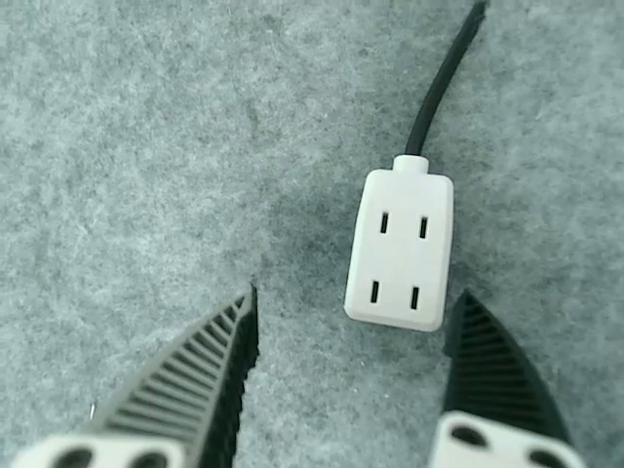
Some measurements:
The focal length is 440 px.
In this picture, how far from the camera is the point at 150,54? 181 millimetres.
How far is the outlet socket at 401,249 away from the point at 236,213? 67 millimetres.
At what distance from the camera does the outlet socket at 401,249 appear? 135 millimetres.
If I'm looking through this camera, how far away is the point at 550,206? 146 millimetres.
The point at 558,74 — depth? 149 millimetres.
